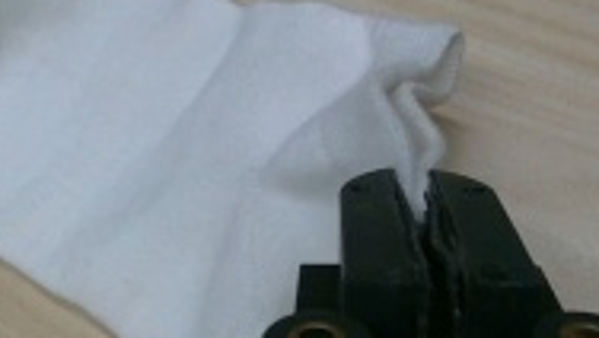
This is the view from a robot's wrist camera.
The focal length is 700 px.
Between the bunched cuff located at (406, 119) and the spot at pixel (240, 94), which is nearer the lens? -> the bunched cuff located at (406, 119)
Find the depth of the spot at pixel (97, 87). -> 7 inches
I need to know which is nearer the camera, the spot at pixel (591, 39) or the spot at pixel (441, 227). -> the spot at pixel (441, 227)
camera to the spot at pixel (71, 243) longer than camera to the spot at pixel (390, 154)? (Y/N) -> Y
How far from the camera would you say the spot at pixel (240, 46) is? -> 6 inches
In three-dimensional space, how far apart are the spot at pixel (71, 243) and the bunched cuff located at (406, 119)? -> 3 inches
how far away is the spot at pixel (240, 94) from the spot at pixel (591, 39) -> 3 inches
